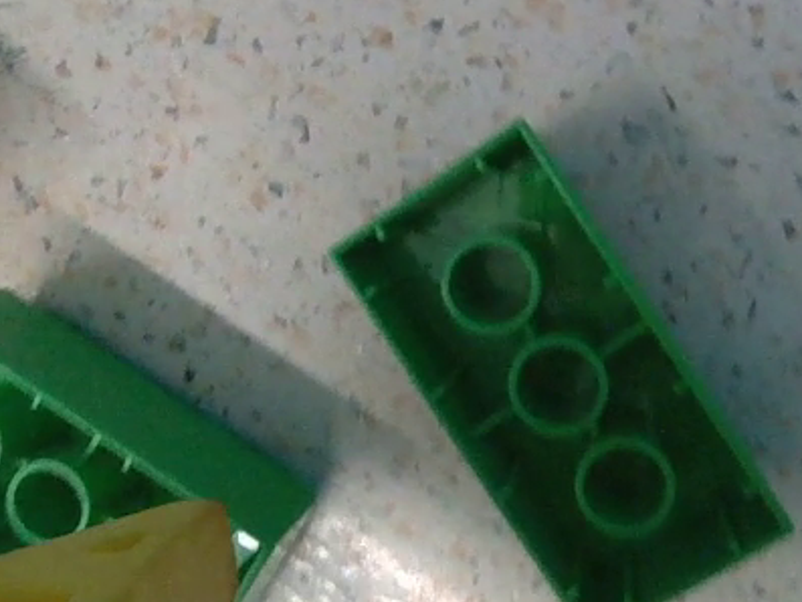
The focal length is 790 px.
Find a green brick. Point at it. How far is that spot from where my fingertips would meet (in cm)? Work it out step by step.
Where the fingertips would meet: at (519, 540), depth: about 9.3 cm
Green brick: at (566, 390), depth: about 11.2 cm
Forward = object depth - fingertip depth = 11.2 - 9.3 = 1.9 cm
Right of the fingertips: about 0.7 cm
Down from the fingertips: about -1.4 cm
Straight-line distance = sqrt(forward^2 + right^2 + down^2) = sqrt(1.9^2 + 0.7^2 + (-1.4)^2) = 2.5 cm
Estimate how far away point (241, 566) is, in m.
0.112
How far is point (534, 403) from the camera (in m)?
0.109
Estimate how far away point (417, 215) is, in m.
0.112
